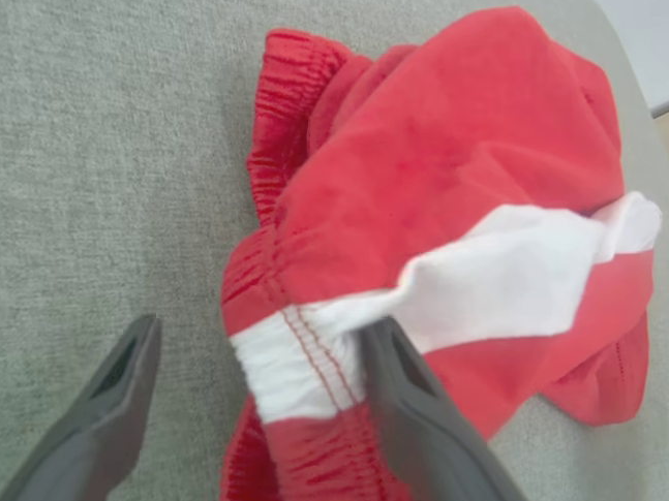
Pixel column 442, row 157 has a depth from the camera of 15 centimetres.
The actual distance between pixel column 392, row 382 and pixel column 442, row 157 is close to 8 centimetres.
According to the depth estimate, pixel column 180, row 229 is 15 centimetres from the camera.
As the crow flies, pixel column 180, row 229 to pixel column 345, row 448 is 8 centimetres.
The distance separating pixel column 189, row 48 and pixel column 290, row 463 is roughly 14 centimetres.
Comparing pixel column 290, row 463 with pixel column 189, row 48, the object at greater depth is pixel column 189, row 48.
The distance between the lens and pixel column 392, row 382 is 9 centimetres.
